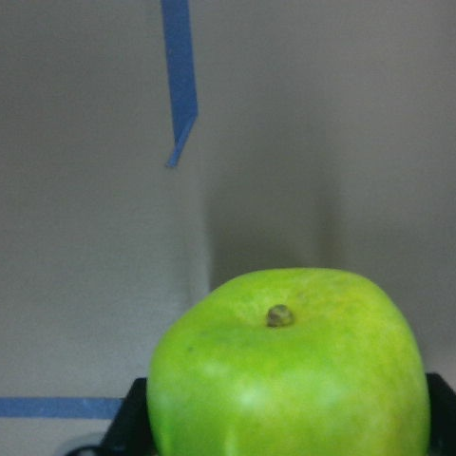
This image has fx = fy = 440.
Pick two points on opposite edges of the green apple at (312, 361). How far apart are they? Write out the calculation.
Actual size ≈ 8.3 cm
Endpoints: (151, 361), (421, 361)
Size in the image = 421 - 151 = 270 px
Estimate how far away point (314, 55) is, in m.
0.15
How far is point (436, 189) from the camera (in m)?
0.15
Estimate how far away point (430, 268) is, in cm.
16.0
